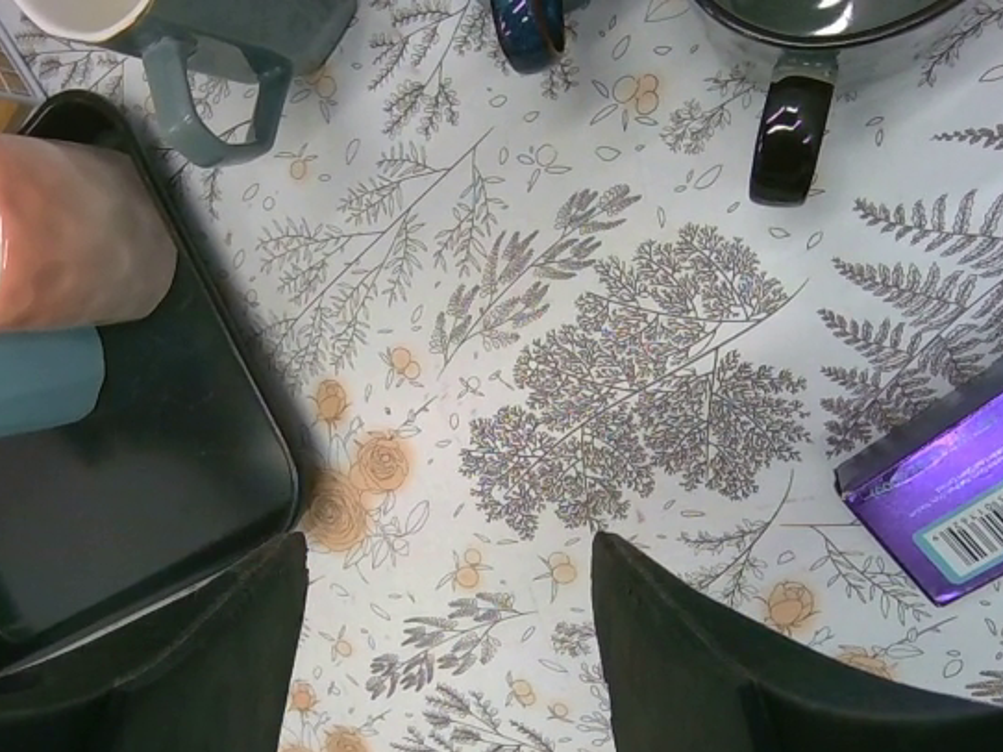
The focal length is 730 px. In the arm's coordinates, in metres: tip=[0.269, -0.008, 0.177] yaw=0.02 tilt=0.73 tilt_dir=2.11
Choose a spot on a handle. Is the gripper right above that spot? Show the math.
Handle: pixel (792, 128)
Going straight down, the gripper lands at: (618, 407)
Offset right in the picture ≈ 0.056 m
Offset up in the picture ≈ 0.090 m
Picture right, in the arm's axes = (cos(yaw), sin(yaw)) = (cos(0.02), sin(0.02)) = (1.000, 0.020)
Picture up, in the arm's axes = (-sin(yaw), cos(yaw)) = (-0.020, 1.000)
Move = offset right × picture right + offset up × picture up = 0.056 × (1.000, 0.020) + 0.090 × (-0.020, 1.000) = (0.054, 0.091) m
Target = tip + move = (0.269, -0.008) + (0.054, 0.091) = (0.323, 0.083) m
Length of the move = √(0.054² + 0.091²) = 0.106 m
Lined up (within 0.02 m)? 0.106 ≥ 0.02, so no
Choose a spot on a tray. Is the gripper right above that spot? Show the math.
Tray: pixel (36, 538)
Going straight down, the gripper lands at: (618, 407)
Offset right in the picture ≈ -0.367 m
Offset up in the picture ≈ -0.114 m
Picture right, in the arm's axes = (cos(yaw), sin(yaw)) = (cos(0.02), sin(0.02)) = (1.000, 0.020)
Picture up, in the arm's axes = (-sin(yaw), cos(yaw)) = (-0.020, 1.000)
Move = offset right × picture right + offset up × picture up = -0.367 × (1.000, 0.020) + (-0.114) × (-0.020, 1.000) = (-0.365, -0.121) m
Target = tip + move = (0.269, -0.008) + (-0.365, -0.121) = (-0.096, -0.129) m
Length of the move = √((-0.365)² + (-0.121)²) = 0.385 m
Lined up (within 0.02 m)? 0.385 ≥ 0.02, so no
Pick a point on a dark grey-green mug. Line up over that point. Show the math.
Dark grey-green mug: pixel (245, 41)
Going straight down, the gripper lands at: (618, 407)
Offset right in the picture ≈ -0.123 m
Offset up in the picture ≈ 0.132 m
Picture right, in the arm's axes = (cos(yaw), sin(yaw)) = (cos(0.02), sin(0.02)) = (1.000, 0.020)
Picture up, in the arm's axes = (-sin(yaw), cos(yaw)) = (-0.020, 1.000)
Move = offset right × picture right + offset up × picture up = -0.123 × (1.000, 0.020) + 0.132 × (-0.020, 1.000) = (-0.126, 0.130) m
Target = tip + move = (0.269, -0.008) + (-0.126, 0.130) = (0.143, 0.122) m
Length of the move = √((-0.126)² + 0.130²) = 0.181 m
Already lined up (within 0.02 m)? 0.181 ≥ 0.02, so no
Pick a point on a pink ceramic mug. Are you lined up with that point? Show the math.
Pink ceramic mug: pixel (19, 232)
Going straight down, the gripper lands at: (618, 407)
Offset right in the picture ≈ -0.227 m
Offset up in the picture ≈ 0.070 m
Picture right, in the arm's axes = (cos(yaw), sin(yaw)) = (cos(0.02), sin(0.02)) = (1.000, 0.020)
Picture up, in the arm's axes = (-sin(yaw), cos(yaw)) = (-0.020, 1.000)
Move = offset right × picture right + offset up × picture up = -0.227 × (1.000, 0.020) + 0.070 × (-0.020, 1.000) = (-0.228, 0.065) m
Target = tip + move = (0.269, -0.008) + (-0.228, 0.065) = (0.041, 0.057) m
Length of the move = √((-0.228)² + 0.065²) = 0.237 m
Lined up (within 0.02 m)? 0.237 ≥ 0.02, so no
